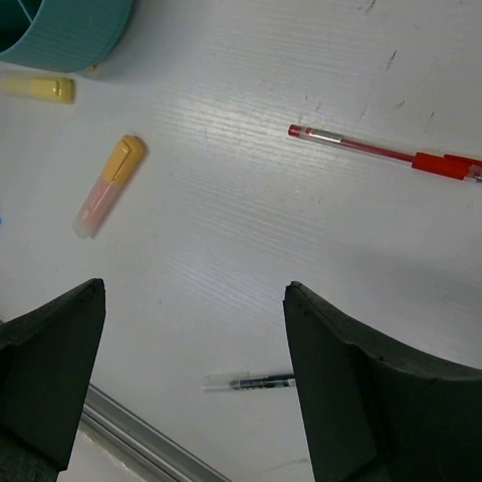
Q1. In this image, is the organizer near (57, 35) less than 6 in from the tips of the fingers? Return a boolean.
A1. False

